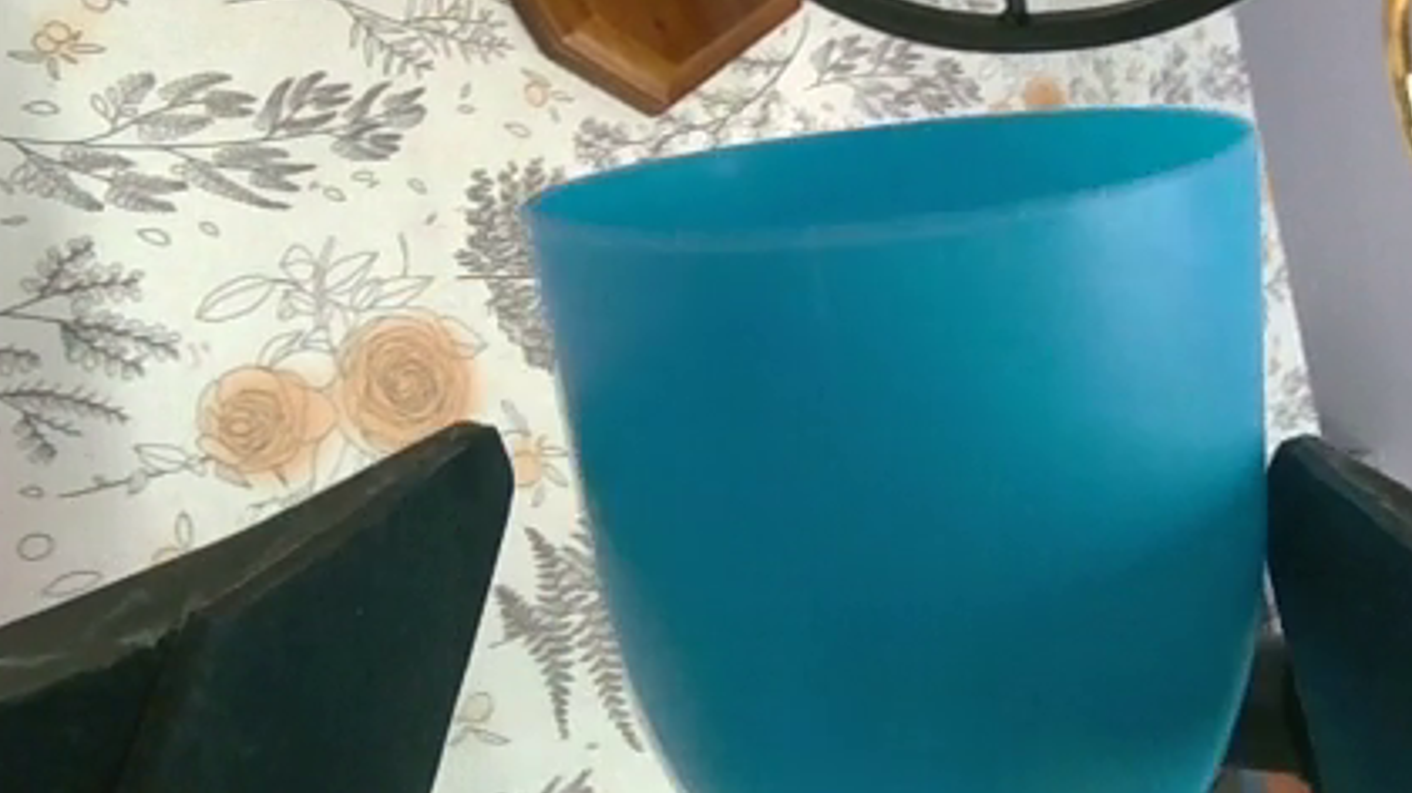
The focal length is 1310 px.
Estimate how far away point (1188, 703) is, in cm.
13.2
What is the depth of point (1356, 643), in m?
0.113
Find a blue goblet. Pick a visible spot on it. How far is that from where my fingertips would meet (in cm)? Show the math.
Where the fingertips would meet: at (865, 447), depth ≈ 14.9 cm
Blue goblet: at (916, 384), depth ≈ 10.9 cm
Forward = object depth - fingertip depth = 10.9 - 14.9 = -4.0 cm
Right of the fingertips ≈ 0.5 cm
Down from the fingertips ≈ -1.0 cm
Straight-line distance = √(forward² + right² + down²) = √((-4.0)² + 0.5² + (-1.0)²) = 4.2 cm
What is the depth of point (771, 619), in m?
0.122
